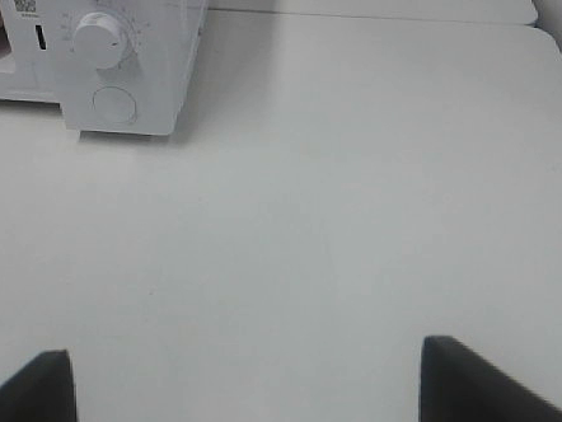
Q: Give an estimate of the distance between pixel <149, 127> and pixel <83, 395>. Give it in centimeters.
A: 23.2 cm
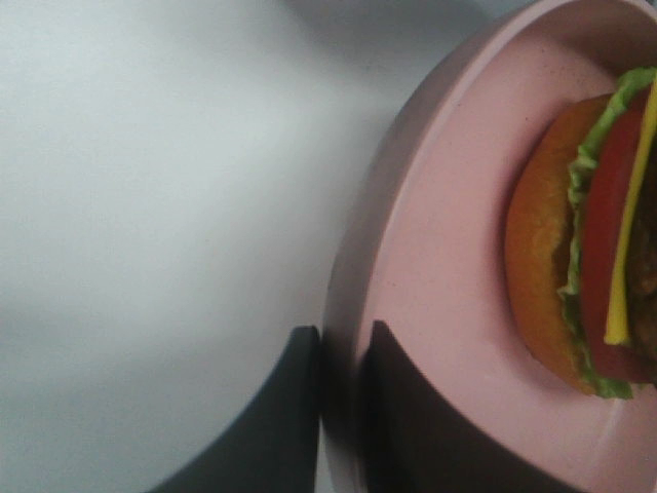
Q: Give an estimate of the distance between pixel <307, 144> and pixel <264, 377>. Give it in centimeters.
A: 10.2 cm
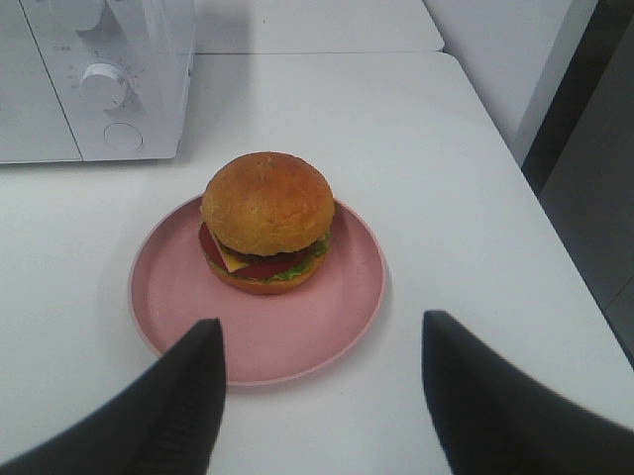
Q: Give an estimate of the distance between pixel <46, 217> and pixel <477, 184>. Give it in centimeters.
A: 43.9 cm
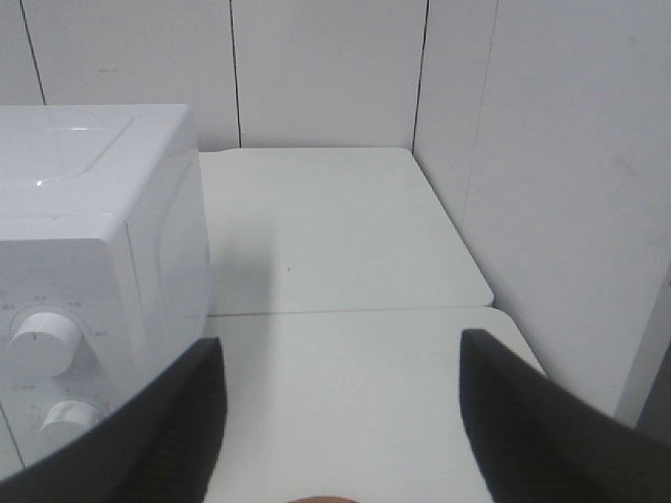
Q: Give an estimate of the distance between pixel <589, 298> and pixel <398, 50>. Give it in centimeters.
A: 68.8 cm
